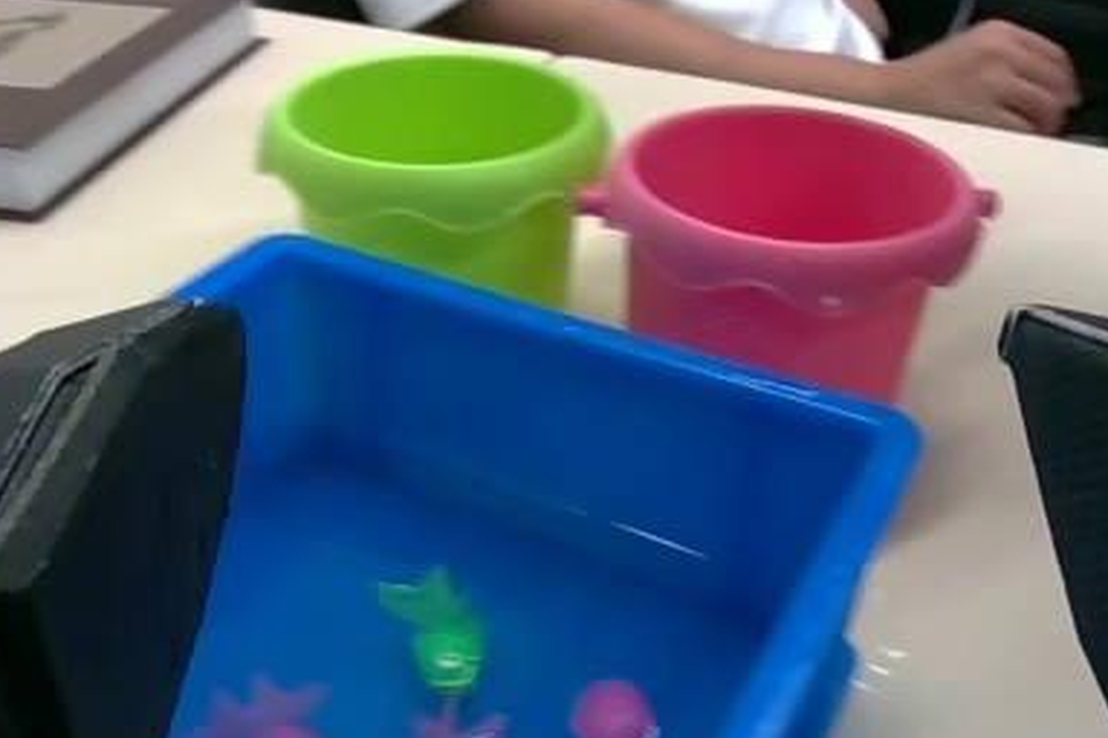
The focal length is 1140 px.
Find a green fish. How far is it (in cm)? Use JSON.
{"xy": [452, 641], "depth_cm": 28.9}
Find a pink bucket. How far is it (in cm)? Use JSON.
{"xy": [799, 264], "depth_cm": 30.6}
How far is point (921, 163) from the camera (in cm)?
36.5
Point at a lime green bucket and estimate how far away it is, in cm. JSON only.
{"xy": [444, 201], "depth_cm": 33.9}
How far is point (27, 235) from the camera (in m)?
0.512
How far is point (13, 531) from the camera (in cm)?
6.0
